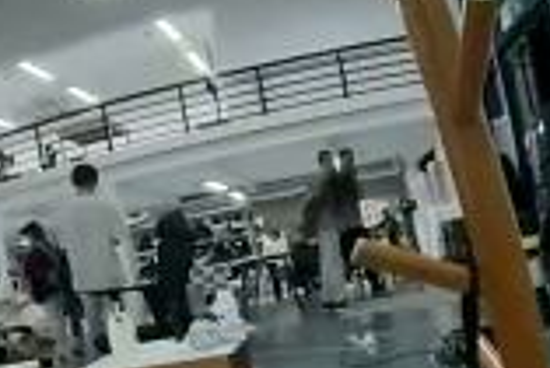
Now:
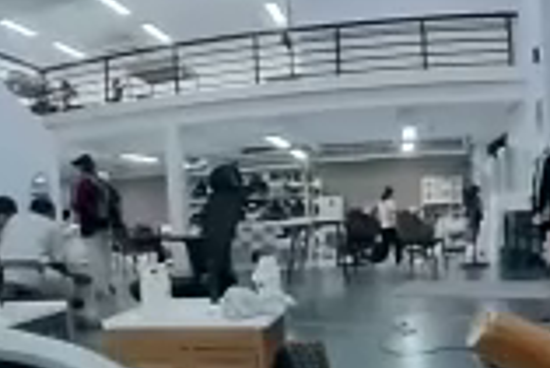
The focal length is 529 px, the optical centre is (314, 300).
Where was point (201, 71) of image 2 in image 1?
[131, 127]
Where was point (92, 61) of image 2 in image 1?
[23, 129]
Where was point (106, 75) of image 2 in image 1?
[38, 142]
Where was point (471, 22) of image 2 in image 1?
[384, 48]
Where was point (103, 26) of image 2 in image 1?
[29, 94]
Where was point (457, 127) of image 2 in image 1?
[386, 149]
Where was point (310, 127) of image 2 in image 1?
[243, 168]
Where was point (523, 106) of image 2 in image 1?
hidden
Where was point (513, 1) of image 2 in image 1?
hidden
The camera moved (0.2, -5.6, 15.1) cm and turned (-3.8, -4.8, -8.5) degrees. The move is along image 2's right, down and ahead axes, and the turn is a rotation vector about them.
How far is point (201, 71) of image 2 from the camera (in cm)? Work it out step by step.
Match in image 1: (131, 127)
Lens distortion: too large to triangulate
Depth ≈ 630.3 cm
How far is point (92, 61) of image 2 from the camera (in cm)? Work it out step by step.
Match in image 1: (23, 129)
Lens distortion: too large to triangulate
Depth ≈ 603.4 cm
